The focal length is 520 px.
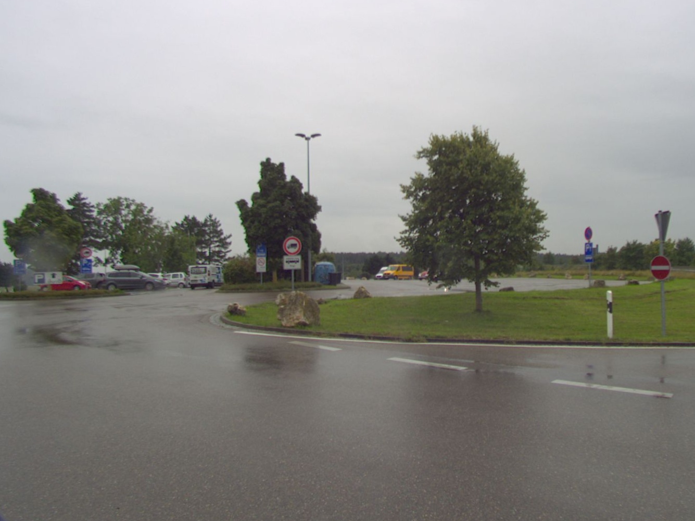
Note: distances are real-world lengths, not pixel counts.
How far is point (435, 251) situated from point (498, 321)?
2.72 m

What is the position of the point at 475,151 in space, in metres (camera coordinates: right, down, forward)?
(3.78, -3.15, 15.08)

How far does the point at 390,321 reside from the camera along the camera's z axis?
15137 millimetres

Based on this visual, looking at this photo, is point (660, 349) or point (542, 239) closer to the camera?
point (660, 349)

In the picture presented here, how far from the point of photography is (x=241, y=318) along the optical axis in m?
15.4

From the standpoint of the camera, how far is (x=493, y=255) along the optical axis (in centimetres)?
1440

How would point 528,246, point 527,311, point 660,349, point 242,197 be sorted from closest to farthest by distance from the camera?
1. point 660,349
2. point 528,246
3. point 527,311
4. point 242,197

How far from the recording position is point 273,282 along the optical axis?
108 ft

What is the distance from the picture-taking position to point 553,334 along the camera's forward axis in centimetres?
1280

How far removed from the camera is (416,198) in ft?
51.2

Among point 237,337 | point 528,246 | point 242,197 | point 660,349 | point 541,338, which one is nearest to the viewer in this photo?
point 660,349

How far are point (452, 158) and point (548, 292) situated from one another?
29.0 feet

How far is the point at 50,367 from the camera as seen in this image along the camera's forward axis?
28.6 feet

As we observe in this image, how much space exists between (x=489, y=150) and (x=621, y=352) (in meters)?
6.98

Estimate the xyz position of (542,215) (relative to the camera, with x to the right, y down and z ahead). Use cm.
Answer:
(626, -141, 1616)

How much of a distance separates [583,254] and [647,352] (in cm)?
1389

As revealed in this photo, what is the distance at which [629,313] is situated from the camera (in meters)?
16.7

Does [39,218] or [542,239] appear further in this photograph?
[39,218]

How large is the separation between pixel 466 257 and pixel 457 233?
115cm

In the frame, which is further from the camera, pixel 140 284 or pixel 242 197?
pixel 140 284

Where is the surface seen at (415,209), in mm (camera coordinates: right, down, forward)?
(2056, -1485, 15411)

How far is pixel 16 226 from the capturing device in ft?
109

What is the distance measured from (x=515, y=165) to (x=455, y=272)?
3632mm
